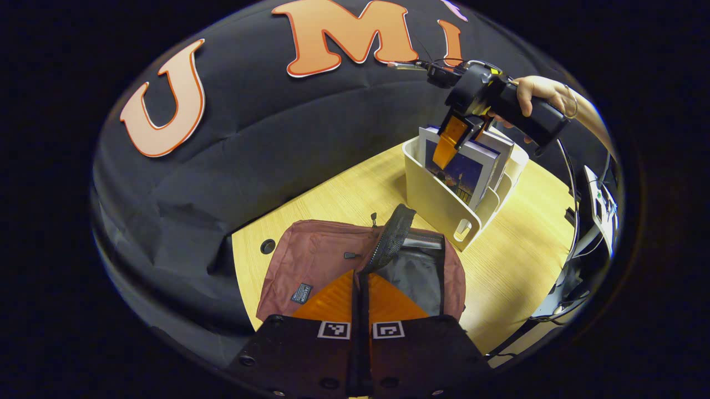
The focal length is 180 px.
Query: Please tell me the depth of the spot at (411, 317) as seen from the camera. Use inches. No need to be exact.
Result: Roughly 3 in from the viewpoint.
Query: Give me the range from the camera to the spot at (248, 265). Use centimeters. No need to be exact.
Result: Its depth is about 42 cm.
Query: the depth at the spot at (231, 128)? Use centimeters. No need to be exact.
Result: Roughly 27 cm from the viewpoint.
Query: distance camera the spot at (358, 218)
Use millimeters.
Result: 470 mm or so.
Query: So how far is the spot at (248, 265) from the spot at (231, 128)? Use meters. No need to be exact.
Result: Roughly 0.41 m.
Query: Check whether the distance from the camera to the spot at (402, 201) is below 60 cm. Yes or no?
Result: yes
